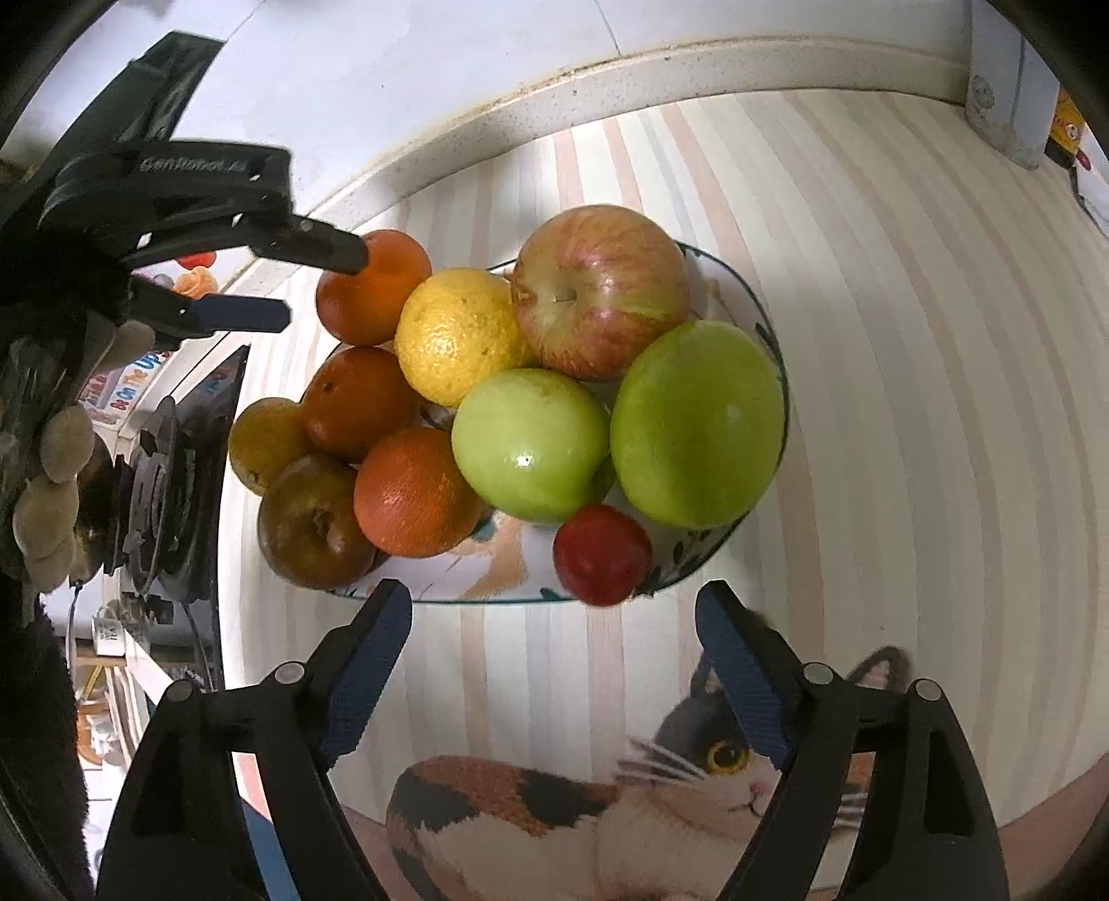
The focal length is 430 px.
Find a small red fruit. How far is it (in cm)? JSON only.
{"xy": [601, 555], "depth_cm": 12.2}
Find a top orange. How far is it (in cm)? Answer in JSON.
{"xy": [377, 289], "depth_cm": 17.4}
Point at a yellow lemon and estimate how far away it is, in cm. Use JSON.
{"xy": [460, 337], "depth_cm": 15.0}
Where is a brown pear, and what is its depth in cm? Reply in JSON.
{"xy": [312, 520], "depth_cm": 16.6}
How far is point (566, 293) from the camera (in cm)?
12.8
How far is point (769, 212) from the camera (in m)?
0.172
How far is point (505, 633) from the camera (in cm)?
18.4
